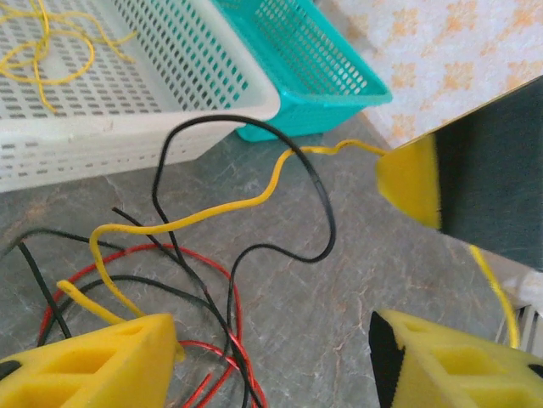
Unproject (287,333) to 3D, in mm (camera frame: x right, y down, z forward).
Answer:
(18, 114, 295)

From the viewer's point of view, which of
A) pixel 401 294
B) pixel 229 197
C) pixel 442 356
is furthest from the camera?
pixel 401 294

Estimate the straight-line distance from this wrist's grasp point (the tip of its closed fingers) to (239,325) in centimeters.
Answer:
19.3

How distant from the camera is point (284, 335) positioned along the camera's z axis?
0.293m

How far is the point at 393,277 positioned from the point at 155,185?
306mm

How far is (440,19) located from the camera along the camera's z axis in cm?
57.2

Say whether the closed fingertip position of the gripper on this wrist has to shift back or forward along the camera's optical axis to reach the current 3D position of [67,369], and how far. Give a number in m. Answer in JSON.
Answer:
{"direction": "back", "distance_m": 0.024}

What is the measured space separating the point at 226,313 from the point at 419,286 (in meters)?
0.288

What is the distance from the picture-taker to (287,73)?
22.56 inches

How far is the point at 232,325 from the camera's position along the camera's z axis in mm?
273

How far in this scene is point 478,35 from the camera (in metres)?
0.542

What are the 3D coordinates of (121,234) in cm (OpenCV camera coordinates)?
(-11.7, 2.4, 26.7)

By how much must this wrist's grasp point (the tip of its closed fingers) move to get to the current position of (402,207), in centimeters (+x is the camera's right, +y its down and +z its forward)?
(5.2, -3.4, 3.8)

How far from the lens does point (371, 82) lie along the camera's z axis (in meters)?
0.499

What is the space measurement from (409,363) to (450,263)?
0.520 metres

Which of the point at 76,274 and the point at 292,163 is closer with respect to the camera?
the point at 76,274

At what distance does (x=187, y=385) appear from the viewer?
0.230m

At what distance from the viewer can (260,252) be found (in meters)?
0.332

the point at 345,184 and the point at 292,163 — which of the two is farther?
the point at 345,184

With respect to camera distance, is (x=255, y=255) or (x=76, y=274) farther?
(x=255, y=255)

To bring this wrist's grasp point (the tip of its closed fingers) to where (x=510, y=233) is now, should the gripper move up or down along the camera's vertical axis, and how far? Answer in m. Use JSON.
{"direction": "up", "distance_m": 0.026}

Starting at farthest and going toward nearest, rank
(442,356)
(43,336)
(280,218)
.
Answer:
(280,218), (43,336), (442,356)

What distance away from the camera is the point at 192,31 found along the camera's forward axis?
34.8 centimetres

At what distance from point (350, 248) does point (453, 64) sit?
0.406 m

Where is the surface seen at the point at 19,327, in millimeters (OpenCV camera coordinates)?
(-150, 74, 200)

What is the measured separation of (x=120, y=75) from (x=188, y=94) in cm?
7.9

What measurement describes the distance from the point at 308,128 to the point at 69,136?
343 millimetres
